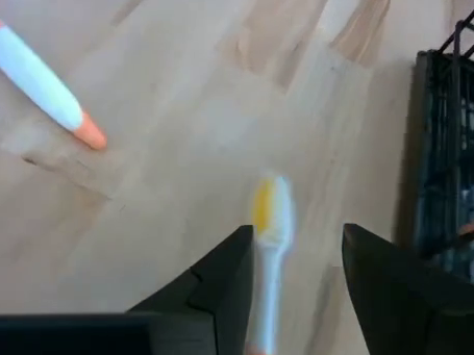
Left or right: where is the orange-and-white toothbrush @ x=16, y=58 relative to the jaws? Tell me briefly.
Left for the orange-and-white toothbrush @ x=16, y=58.
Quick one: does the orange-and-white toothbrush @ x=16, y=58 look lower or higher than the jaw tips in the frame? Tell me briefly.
In the frame, the orange-and-white toothbrush @ x=16, y=58 appears higher than the jaw tips.
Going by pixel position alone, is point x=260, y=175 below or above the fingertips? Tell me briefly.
Point x=260, y=175 appears above the fingertips in the image.
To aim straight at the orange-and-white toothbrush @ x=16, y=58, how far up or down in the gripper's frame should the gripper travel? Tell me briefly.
Target offset 5.5 cm up.
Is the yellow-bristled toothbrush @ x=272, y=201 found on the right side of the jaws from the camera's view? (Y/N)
N.
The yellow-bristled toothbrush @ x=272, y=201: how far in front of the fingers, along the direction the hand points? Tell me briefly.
3.6 cm forward.
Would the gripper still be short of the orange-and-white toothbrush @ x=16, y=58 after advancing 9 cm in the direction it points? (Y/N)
N.
